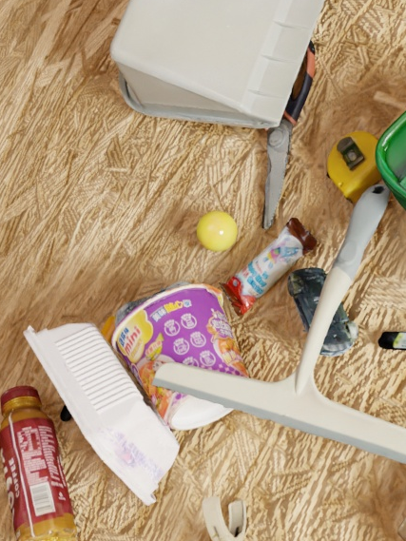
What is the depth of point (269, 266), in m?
0.81
